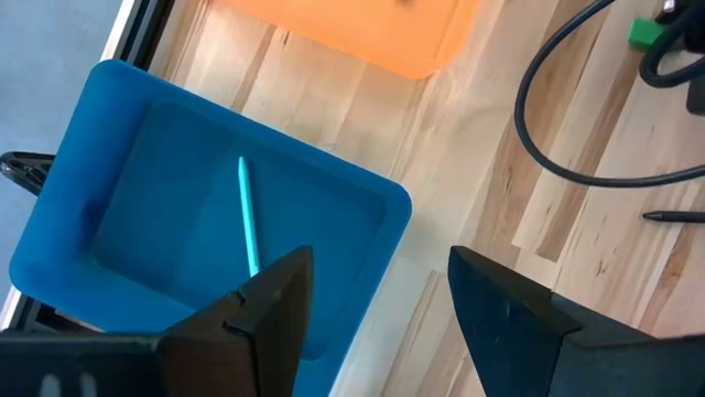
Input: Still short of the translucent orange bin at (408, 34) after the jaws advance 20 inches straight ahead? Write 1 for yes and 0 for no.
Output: 0
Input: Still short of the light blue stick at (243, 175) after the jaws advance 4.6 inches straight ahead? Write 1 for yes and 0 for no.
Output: 1
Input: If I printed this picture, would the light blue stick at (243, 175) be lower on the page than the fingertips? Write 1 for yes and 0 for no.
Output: 0.
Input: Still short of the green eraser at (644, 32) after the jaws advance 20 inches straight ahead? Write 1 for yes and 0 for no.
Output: 0
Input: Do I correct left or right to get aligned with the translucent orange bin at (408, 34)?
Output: I'd say right.
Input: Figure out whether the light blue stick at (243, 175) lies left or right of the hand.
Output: Should be left.
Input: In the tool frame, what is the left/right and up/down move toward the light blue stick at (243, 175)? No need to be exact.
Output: It's 11 centimeters left and 3 centimeters down.
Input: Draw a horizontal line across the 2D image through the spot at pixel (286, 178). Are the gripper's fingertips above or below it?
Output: The gripper's fingertips appear below the spot at pixel (286, 178) in the 2D image.
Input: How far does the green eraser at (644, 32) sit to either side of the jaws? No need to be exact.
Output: 24 centimeters right, approximately.
